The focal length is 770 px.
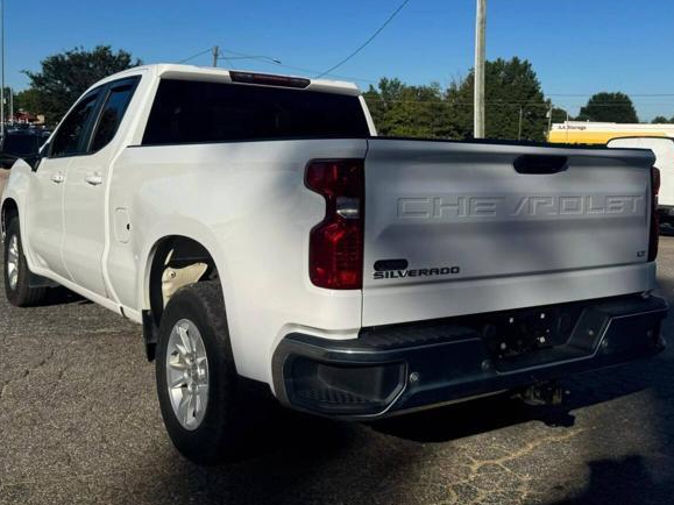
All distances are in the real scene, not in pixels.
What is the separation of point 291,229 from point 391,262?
42 cm

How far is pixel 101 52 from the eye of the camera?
164 ft

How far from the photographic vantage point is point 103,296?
501 cm

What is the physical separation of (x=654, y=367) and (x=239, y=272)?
3739mm

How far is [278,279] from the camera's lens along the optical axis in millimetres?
3114

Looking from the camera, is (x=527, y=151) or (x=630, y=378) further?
(x=630, y=378)

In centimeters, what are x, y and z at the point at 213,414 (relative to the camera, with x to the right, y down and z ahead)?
(-56, 74, 349)

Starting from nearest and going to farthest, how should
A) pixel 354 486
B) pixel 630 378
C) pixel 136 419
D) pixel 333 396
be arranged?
pixel 333 396 < pixel 354 486 < pixel 136 419 < pixel 630 378

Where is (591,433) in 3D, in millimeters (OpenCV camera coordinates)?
(1439, 1022, 4346)

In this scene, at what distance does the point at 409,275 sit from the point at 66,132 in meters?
3.80

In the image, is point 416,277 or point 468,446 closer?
point 416,277

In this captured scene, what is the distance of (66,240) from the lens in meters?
5.42

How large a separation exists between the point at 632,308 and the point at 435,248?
134cm

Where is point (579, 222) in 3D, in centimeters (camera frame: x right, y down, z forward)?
(117, -14, 372)

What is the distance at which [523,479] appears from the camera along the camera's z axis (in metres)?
3.70

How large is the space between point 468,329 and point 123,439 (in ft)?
6.51

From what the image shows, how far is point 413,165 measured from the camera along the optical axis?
3.09 m

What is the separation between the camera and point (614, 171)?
3880 millimetres

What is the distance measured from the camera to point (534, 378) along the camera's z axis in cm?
347

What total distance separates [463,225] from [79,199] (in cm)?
295

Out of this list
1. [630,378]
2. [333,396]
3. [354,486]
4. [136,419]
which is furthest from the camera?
[630,378]

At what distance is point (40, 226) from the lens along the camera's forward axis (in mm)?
6048

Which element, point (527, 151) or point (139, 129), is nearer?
point (527, 151)
